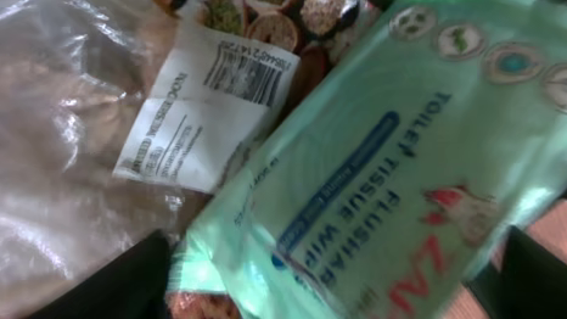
To point straight at the barcode label at (241, 77), the robot's hand shifts in its camera picture up.
Aligning the claw with the packet at (487, 89) in the gripper's own frame takes 4.0 cm right and 3.5 cm up.
The fingertips would draw level with the barcode label at (241, 77) after a forward move of 3.1 cm.
Seen from the wrist camera, the barcode label at (241, 77) is offset from the fingertips by 2.2 cm left.
Looking down the gripper's axis, the fingertips are behind the packet at (487, 89) by 1.6 cm.
